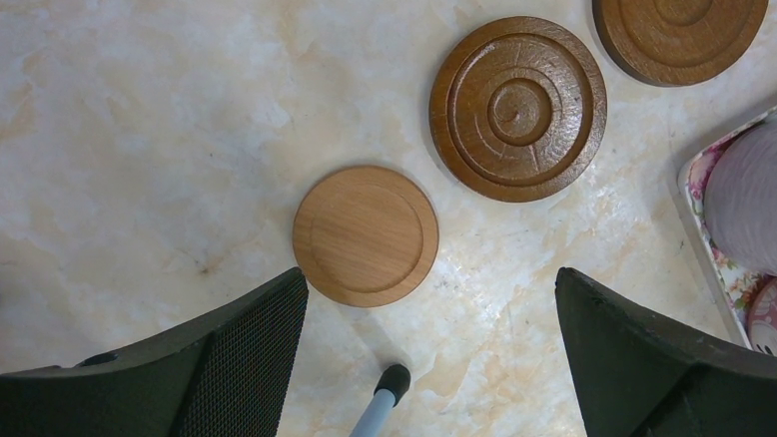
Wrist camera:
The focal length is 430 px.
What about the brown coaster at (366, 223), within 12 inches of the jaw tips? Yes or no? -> Yes.
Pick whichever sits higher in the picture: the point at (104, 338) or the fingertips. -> In the picture, the fingertips appear higher than the point at (104, 338).
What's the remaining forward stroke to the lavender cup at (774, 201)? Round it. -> 3 inches.
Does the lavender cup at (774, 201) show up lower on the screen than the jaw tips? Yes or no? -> No.
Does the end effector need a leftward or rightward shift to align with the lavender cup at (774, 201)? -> The answer is right.
